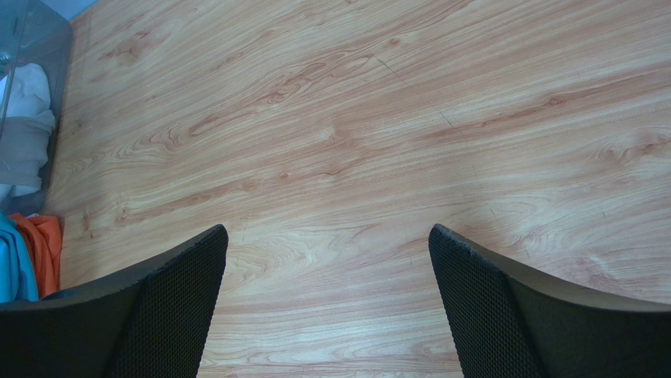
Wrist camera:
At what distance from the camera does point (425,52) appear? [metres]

roughly 0.330 m

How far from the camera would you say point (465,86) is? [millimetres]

roughly 308 mm

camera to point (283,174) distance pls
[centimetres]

roughly 37.6 cm

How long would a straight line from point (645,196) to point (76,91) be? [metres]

roughly 0.798 m

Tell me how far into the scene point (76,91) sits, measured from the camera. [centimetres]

roughly 60.5 cm

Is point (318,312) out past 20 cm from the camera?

yes

